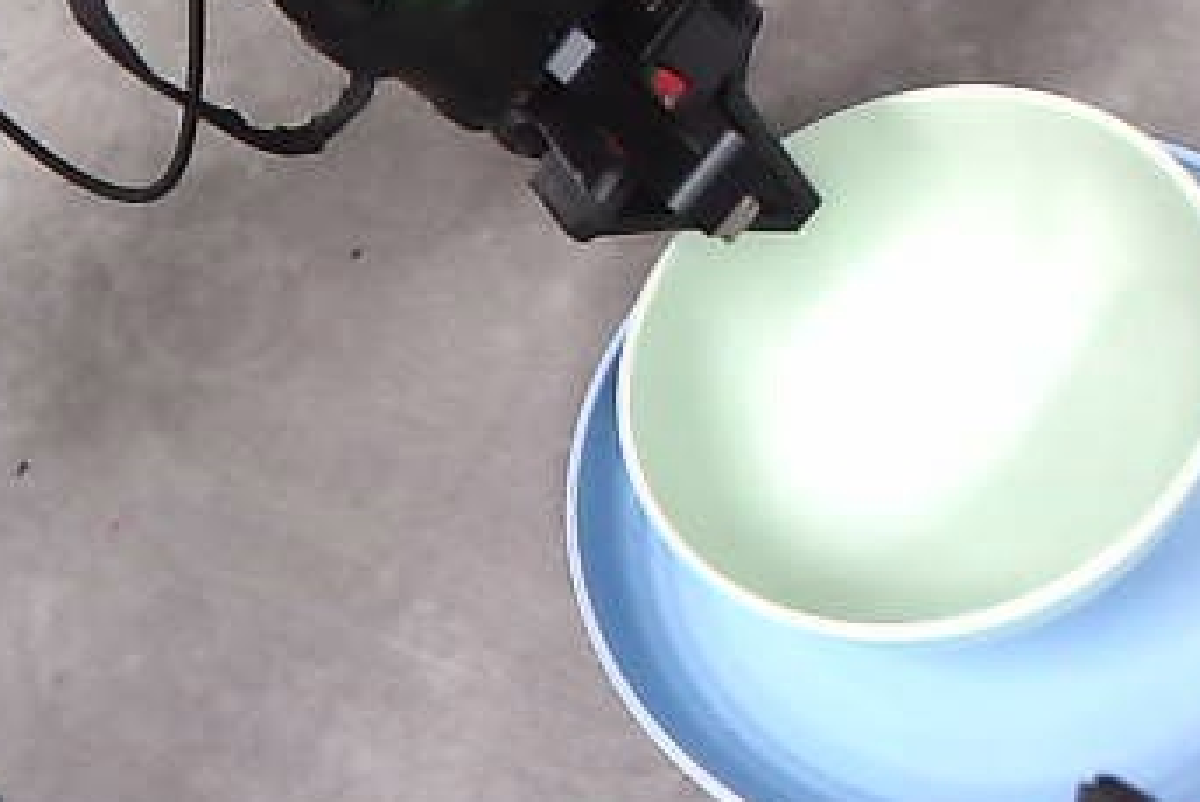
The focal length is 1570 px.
If the photo were rotated 360 degrees, which side would the bowl at pixel [928, 362] end up on, right or left?
right

If the image were rotated 180 degrees, which side would the bowl at pixel [928, 362] be on, left or right?
left

